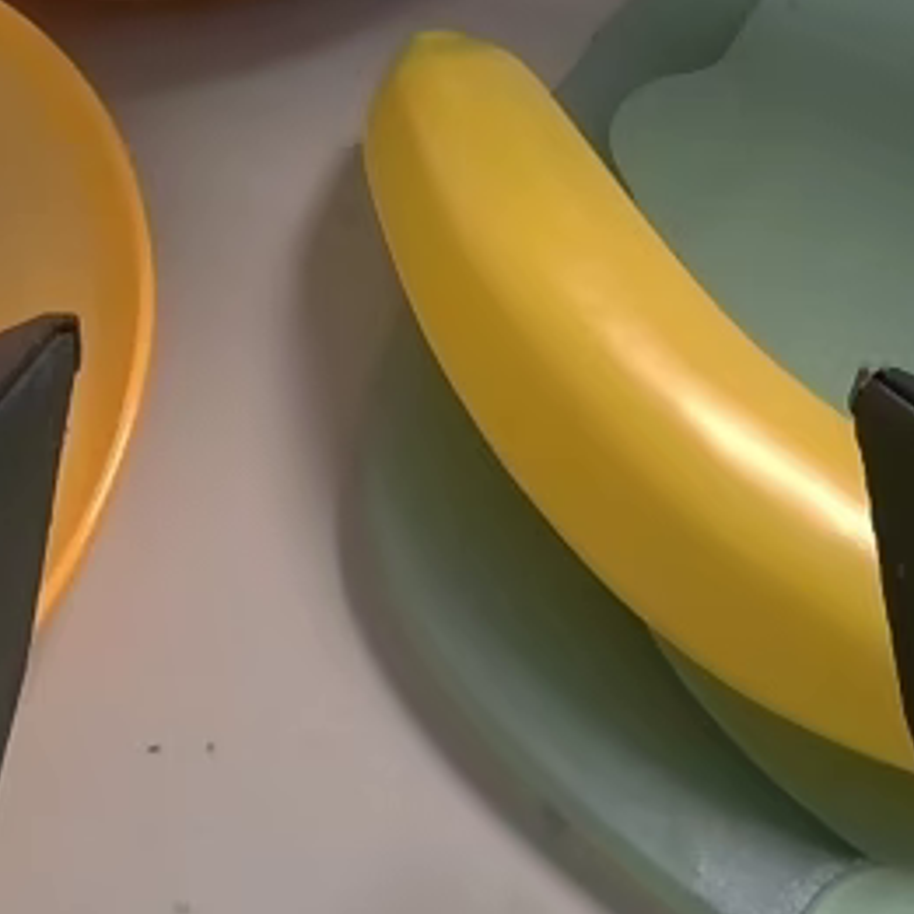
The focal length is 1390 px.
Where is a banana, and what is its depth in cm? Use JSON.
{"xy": [670, 449], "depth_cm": 17.2}
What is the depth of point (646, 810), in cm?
17.8
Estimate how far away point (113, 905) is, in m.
0.181
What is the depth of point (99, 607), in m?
0.206
